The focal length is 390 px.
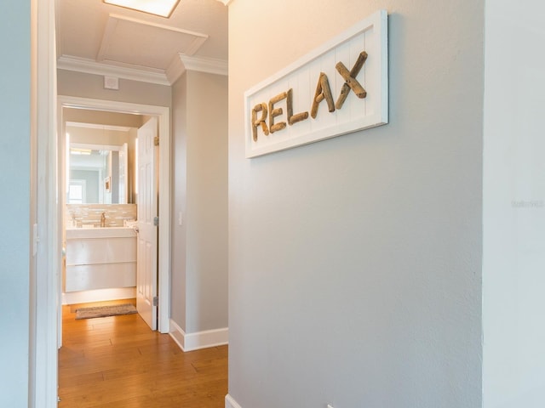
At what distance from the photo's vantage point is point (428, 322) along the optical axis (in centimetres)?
97

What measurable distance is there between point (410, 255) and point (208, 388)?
2021 mm

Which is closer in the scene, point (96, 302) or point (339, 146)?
point (339, 146)

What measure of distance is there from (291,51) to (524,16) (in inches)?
34.2

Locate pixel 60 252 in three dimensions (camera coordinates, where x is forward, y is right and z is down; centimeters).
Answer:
(320, -174, 39)

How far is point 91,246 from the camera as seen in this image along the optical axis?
4512mm

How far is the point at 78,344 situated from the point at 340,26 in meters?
3.31

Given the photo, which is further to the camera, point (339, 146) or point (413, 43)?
point (339, 146)

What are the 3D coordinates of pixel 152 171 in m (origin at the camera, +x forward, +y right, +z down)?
(3.75, -1.15, -0.32)

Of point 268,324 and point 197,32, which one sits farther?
point 197,32

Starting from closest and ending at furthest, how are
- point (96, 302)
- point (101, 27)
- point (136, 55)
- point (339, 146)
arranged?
1. point (339, 146)
2. point (101, 27)
3. point (136, 55)
4. point (96, 302)

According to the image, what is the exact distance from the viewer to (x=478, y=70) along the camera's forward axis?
844mm

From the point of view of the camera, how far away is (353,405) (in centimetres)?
125

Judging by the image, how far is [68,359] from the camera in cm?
300

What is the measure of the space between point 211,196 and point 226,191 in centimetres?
14

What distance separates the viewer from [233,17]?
6.95 feet

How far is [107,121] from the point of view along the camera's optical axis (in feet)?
15.6

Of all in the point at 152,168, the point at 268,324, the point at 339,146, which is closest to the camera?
the point at 339,146

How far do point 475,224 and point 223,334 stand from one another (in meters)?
2.85

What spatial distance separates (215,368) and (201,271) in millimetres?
768

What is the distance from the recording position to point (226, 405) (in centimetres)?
219

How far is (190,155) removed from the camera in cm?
322

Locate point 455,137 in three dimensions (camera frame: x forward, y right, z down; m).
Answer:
(0.90, 0.42, -0.15)
